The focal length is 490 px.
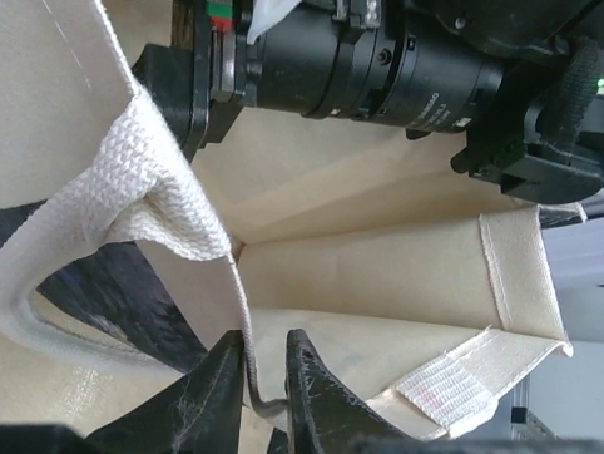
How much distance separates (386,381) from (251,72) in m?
0.145

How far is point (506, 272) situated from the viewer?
266mm

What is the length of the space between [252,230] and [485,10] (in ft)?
0.891

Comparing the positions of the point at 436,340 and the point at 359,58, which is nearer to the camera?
the point at 359,58

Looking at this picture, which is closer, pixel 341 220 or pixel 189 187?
pixel 189 187

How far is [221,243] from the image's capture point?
0.121 m

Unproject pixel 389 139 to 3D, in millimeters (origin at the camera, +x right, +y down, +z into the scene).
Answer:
(53, -53, 302)

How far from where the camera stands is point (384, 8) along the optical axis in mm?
183

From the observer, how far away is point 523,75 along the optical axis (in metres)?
0.198

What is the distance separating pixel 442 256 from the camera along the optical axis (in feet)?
0.961

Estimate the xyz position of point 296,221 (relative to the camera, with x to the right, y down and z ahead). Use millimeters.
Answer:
(-4, -4, 376)

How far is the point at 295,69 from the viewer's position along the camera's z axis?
0.179 metres

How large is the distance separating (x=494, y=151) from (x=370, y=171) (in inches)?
4.39

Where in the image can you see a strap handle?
(9,287)

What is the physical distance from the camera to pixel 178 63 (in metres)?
0.137

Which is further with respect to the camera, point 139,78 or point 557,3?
point 557,3

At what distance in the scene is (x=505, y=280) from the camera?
0.266 m

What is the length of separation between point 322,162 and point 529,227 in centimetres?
13.3
